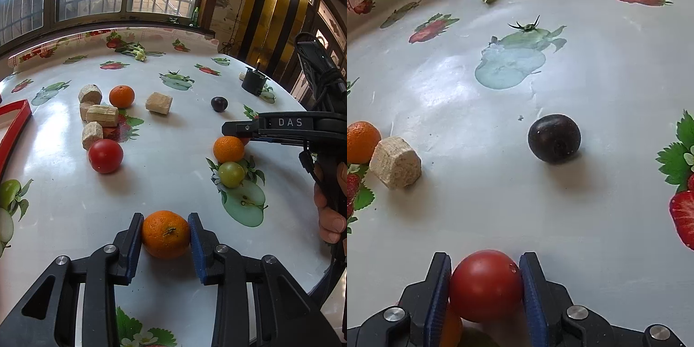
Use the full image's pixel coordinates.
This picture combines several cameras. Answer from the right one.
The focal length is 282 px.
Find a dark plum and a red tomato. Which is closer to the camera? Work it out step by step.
Dark plum: at (553, 138), depth: about 13.9 cm
Red tomato: at (486, 285), depth: about 10.1 cm
Compare the depths: 10.1 < 13.9
Closer to the camera: red tomato
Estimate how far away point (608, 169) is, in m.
0.139
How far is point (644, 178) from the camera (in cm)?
12.9
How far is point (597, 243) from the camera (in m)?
0.123
